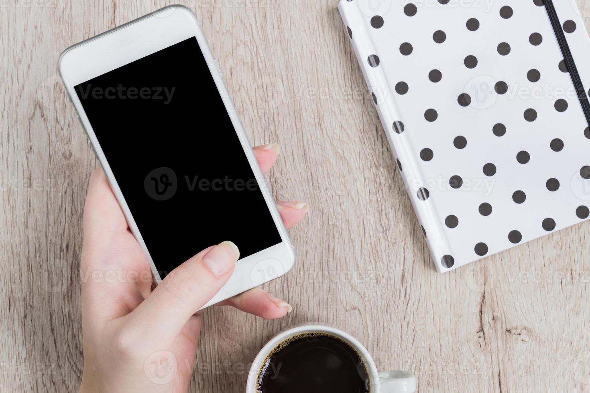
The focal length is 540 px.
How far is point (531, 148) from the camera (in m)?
0.283
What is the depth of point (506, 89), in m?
0.285
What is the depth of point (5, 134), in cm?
30.1
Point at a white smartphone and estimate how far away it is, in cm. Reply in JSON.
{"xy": [174, 146], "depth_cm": 25.7}
